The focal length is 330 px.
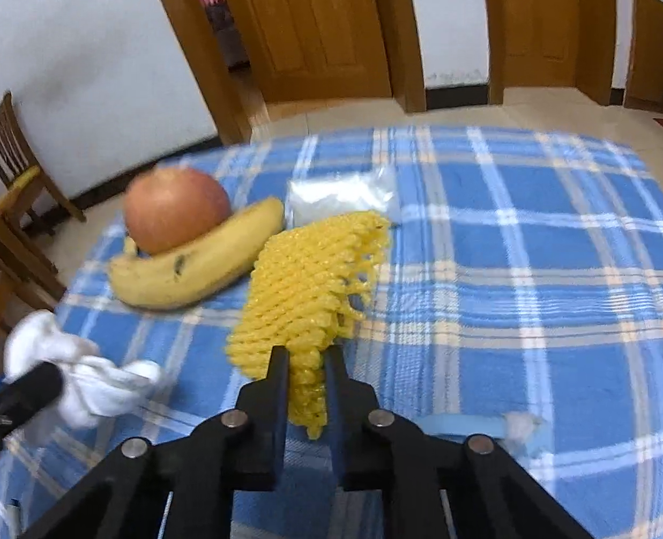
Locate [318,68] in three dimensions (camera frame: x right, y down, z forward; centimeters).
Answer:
(-4.8, -106.8, 152.2)

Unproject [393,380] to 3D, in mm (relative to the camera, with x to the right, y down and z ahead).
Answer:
(29, 51, 145)

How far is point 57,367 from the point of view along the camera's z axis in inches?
4.03

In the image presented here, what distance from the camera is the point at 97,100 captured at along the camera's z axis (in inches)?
43.28

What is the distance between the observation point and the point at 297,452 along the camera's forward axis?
0.13 metres

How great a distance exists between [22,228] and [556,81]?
3.57 metres

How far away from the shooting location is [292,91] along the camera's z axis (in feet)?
5.48

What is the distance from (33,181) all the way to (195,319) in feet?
5.63

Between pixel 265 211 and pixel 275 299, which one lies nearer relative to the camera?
pixel 275 299

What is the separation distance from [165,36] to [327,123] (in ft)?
2.85

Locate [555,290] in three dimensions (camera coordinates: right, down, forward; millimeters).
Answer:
(125, 11, 153)

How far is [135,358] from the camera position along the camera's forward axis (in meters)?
0.18

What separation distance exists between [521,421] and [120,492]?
0.13 meters

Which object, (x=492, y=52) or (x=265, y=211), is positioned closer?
(x=265, y=211)

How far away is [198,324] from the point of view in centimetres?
18.6

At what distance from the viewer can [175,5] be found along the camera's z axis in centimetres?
87.5

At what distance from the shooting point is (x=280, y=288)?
0.13 m

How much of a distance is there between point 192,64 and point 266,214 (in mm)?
1341

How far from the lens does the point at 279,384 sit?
93mm

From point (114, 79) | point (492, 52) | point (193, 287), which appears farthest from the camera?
point (492, 52)

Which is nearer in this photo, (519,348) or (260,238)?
(519,348)

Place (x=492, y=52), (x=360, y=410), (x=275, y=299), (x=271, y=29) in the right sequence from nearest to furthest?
(x=360, y=410)
(x=275, y=299)
(x=492, y=52)
(x=271, y=29)

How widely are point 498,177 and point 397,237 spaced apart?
0.10 metres
